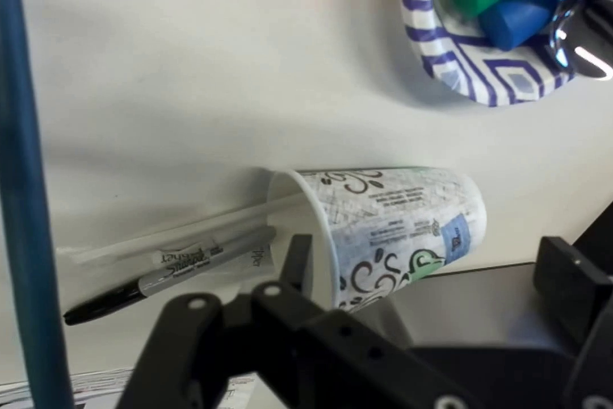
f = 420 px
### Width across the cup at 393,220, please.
7.2 cm

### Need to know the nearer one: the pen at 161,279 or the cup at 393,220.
the cup

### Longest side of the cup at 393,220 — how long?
13.2 cm

